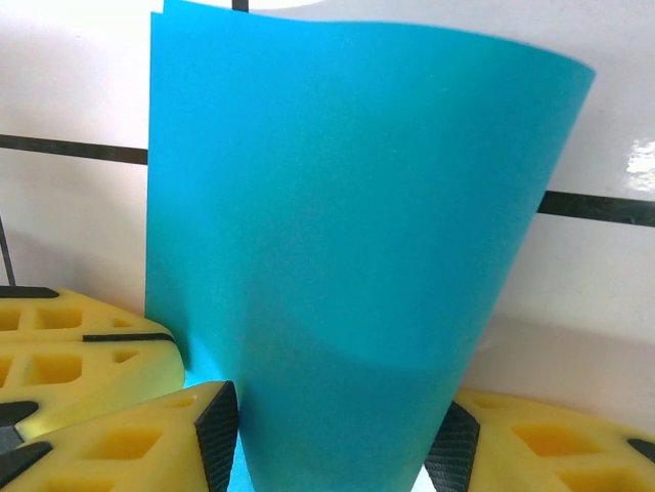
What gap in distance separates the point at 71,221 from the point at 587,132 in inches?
4.93

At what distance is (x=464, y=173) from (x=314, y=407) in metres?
0.050

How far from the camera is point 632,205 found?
6.1cm

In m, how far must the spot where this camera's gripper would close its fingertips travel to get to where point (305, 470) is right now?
0.016

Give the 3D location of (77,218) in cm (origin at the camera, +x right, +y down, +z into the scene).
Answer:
(-7.1, -0.9, 11.3)

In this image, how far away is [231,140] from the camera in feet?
0.260

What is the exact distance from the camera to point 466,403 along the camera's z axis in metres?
0.076

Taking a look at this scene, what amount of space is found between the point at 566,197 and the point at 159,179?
3.34 inches

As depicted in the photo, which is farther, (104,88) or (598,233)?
(104,88)

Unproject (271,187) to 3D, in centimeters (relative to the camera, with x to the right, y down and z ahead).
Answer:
(-1.0, -1.2, 7.4)

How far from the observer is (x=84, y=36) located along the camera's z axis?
0.093 meters

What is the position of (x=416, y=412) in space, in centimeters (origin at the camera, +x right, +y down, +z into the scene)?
(1.6, 2.8, 7.1)

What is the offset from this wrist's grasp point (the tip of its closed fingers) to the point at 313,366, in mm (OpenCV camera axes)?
(-4, -14, -20)

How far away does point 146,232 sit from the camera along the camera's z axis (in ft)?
0.341

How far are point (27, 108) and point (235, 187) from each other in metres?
0.072

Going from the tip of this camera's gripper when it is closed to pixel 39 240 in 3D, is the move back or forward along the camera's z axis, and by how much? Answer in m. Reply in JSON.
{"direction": "forward", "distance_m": 0.030}

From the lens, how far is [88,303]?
0.111 meters

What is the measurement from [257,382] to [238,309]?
0.016m

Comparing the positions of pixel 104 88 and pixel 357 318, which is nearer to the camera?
pixel 357 318

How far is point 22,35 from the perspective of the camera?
0.100 m

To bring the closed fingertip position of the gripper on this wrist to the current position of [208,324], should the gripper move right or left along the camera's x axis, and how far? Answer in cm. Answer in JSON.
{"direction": "left", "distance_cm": 3.1}

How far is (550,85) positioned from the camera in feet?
0.162

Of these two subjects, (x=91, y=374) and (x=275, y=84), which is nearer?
(x=275, y=84)

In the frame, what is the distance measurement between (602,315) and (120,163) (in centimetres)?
10.8

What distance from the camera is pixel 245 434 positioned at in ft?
0.319
